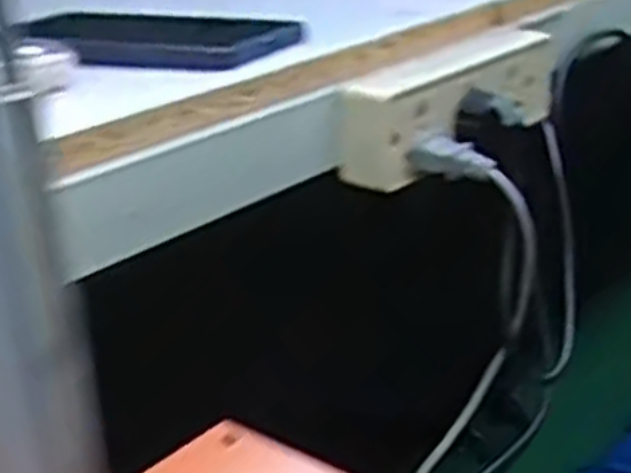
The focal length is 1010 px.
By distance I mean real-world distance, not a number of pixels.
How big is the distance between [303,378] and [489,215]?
0.18m

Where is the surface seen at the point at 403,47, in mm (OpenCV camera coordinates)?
(47, -101, 537)

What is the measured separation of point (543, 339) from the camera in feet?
2.23

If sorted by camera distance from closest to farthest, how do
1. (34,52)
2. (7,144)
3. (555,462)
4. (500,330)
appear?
(7,144), (34,52), (500,330), (555,462)

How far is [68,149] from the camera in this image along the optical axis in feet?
1.29

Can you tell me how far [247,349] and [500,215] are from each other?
19.8 cm

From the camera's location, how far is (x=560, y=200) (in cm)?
63.0

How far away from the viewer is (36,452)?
20.6cm

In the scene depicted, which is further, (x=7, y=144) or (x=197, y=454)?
(x=197, y=454)

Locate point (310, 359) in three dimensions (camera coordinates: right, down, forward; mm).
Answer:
(-3, 74, 605)

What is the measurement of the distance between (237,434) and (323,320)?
21.9 centimetres

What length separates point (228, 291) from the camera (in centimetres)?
60.6

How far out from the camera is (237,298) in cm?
60.5

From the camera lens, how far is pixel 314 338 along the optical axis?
1.961 ft

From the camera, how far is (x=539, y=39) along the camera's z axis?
1.865ft

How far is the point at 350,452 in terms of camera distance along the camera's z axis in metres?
0.63

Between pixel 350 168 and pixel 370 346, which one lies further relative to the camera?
pixel 370 346

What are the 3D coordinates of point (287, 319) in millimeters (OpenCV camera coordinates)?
(-17, 49, 599)

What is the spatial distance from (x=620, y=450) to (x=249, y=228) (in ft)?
1.67

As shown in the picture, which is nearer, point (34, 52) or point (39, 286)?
point (39, 286)

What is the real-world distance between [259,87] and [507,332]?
19.1 centimetres

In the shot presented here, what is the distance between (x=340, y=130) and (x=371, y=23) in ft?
0.81

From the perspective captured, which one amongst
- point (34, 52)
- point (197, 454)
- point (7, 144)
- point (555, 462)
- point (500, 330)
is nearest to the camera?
point (7, 144)
